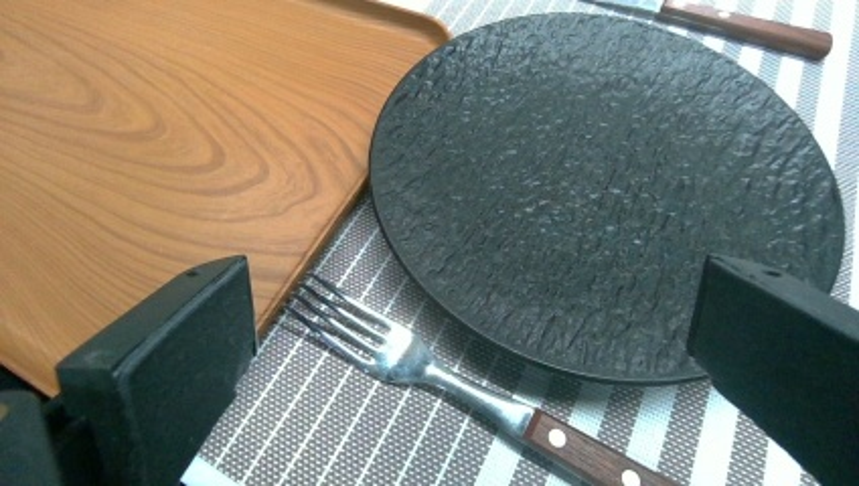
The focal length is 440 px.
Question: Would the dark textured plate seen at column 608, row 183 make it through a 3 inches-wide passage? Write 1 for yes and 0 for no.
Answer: 0

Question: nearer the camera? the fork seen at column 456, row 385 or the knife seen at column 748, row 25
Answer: The fork.

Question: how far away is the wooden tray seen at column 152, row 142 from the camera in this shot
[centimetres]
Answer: About 24.0 centimetres.

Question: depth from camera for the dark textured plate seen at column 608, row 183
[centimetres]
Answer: About 21.0 centimetres.

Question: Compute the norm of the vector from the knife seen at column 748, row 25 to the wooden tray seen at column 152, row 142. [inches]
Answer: About 14.0 inches.

